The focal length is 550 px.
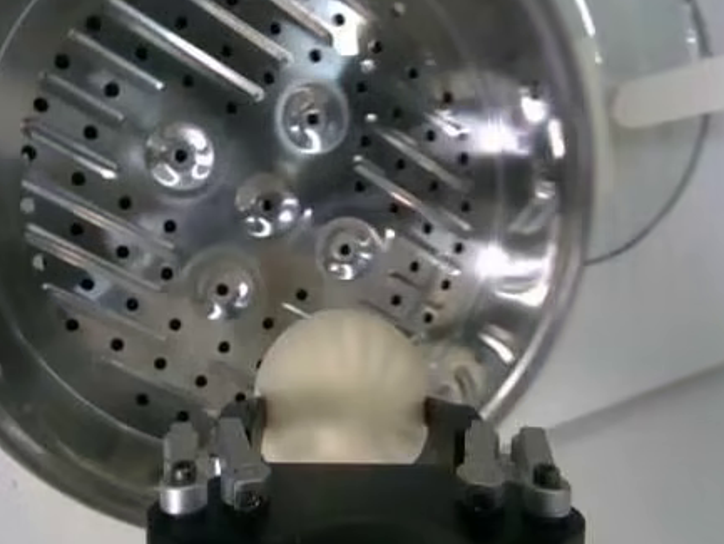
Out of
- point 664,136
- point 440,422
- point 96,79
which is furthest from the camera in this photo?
point 664,136

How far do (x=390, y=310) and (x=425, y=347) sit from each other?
31 millimetres

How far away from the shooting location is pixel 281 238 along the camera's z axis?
0.29 m

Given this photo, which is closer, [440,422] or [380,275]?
[440,422]

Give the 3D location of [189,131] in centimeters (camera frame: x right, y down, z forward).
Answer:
(-8.6, -7.0, 26.8)

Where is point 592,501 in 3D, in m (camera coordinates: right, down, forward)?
(0.204, 0.204, 0.497)

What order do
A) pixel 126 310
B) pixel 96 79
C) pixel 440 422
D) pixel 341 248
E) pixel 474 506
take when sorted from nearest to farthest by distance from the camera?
pixel 474 506, pixel 440 422, pixel 96 79, pixel 126 310, pixel 341 248

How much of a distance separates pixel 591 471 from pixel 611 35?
1.322 feet

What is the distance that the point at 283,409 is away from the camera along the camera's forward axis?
0.22 m

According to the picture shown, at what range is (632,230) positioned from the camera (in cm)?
56.2

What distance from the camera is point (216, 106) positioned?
27.0cm

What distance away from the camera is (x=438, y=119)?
31.2 centimetres

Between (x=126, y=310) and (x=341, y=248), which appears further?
(x=341, y=248)

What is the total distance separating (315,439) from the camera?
0.21 metres

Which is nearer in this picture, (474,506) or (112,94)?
(474,506)

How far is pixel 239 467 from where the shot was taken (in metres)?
0.15

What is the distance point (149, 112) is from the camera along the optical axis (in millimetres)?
260

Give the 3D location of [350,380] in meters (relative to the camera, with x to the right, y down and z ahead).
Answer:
(-0.005, 0.043, 0.218)

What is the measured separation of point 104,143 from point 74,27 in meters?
0.05

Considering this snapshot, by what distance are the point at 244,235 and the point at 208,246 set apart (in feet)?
0.07

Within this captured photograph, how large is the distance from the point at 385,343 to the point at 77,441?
14.3cm

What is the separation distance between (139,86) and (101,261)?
8.8cm

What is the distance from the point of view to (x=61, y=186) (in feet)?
0.83
